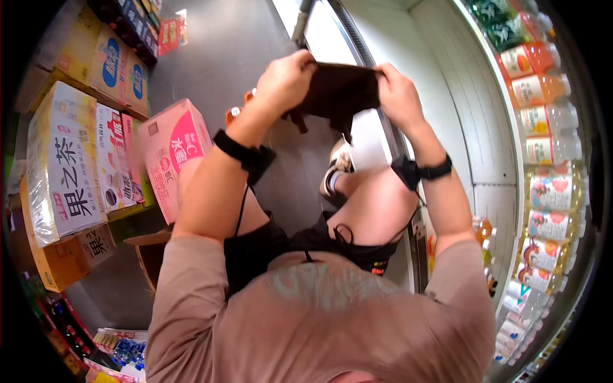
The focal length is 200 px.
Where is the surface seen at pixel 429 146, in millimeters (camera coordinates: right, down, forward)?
(196, -56, 260)

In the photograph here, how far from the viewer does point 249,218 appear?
0.39m

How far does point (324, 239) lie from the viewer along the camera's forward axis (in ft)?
1.63

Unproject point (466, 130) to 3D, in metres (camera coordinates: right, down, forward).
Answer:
(0.747, -0.239, 0.656)

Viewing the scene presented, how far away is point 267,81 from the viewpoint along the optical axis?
25.6cm

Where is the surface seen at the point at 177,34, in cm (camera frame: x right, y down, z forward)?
(-74.1, -86.1, 70.9)

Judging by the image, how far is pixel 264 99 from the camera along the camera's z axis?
24.9 centimetres

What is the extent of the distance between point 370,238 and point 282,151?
0.59m

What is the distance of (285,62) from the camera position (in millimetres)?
252

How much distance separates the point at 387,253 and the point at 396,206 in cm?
14.5

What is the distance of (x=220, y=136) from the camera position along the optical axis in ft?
0.85

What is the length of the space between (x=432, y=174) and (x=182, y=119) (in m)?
0.74

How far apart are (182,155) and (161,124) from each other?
0.15 m

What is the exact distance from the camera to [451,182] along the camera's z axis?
10.44 inches

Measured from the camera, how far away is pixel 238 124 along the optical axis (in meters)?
0.25

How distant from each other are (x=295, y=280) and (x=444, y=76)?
96.8 centimetres

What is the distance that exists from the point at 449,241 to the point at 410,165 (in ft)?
0.54

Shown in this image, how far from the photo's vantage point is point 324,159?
2.977ft
